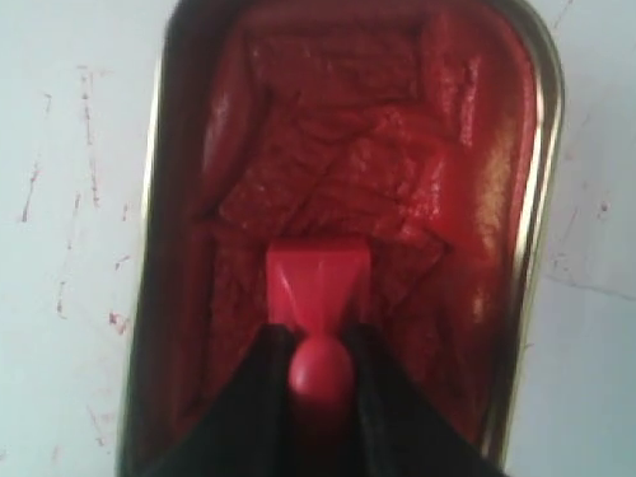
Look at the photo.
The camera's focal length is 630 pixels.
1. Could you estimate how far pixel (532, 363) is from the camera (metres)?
about 0.195 m
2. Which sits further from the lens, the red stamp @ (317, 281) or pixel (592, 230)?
pixel (592, 230)
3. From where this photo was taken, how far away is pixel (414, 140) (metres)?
about 0.170 m
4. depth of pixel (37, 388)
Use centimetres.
about 19.8 cm
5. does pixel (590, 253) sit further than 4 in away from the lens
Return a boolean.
true
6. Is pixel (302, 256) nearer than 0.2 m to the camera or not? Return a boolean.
true
